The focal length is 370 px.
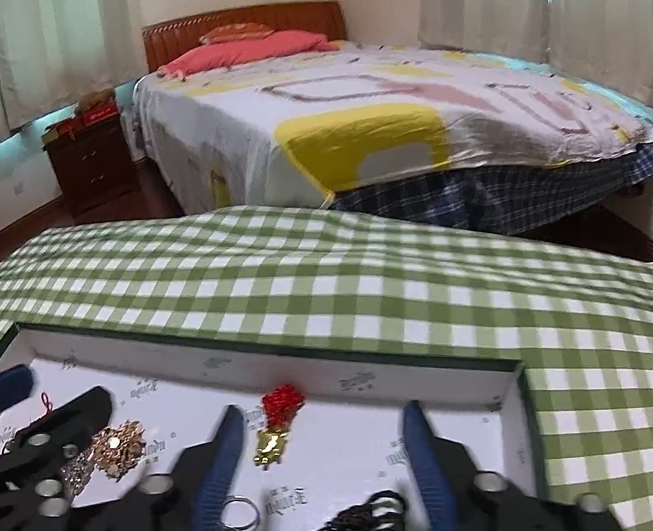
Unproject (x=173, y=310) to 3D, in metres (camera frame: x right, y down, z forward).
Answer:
(-0.109, 0.029, 0.244)

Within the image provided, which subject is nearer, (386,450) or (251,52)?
(386,450)

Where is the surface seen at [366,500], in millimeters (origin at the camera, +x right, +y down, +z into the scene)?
(17, 95, 126)

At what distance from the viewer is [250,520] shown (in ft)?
0.413

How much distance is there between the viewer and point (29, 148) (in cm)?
162.1

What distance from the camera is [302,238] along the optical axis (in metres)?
0.324

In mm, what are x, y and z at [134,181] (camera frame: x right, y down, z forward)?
(-1066, -510, 1832)

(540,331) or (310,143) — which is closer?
(540,331)

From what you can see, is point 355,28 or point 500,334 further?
point 355,28

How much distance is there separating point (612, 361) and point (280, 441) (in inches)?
8.24

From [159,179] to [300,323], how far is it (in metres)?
2.018

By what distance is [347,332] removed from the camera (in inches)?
8.30

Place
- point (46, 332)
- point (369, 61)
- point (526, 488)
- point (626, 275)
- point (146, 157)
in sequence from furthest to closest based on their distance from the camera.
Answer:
point (146, 157), point (369, 61), point (626, 275), point (46, 332), point (526, 488)

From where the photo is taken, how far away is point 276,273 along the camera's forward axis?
0.250 m

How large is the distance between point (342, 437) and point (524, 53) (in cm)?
170.4

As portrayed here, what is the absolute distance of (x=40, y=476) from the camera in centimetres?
6.6

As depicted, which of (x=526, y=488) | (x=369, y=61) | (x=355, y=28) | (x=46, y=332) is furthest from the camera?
(x=355, y=28)

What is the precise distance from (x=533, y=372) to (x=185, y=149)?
753 millimetres

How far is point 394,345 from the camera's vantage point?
0.203 meters

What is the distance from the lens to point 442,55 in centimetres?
140.9

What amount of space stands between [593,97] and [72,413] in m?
1.432

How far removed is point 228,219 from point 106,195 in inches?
72.97

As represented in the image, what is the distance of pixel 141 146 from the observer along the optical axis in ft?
6.353
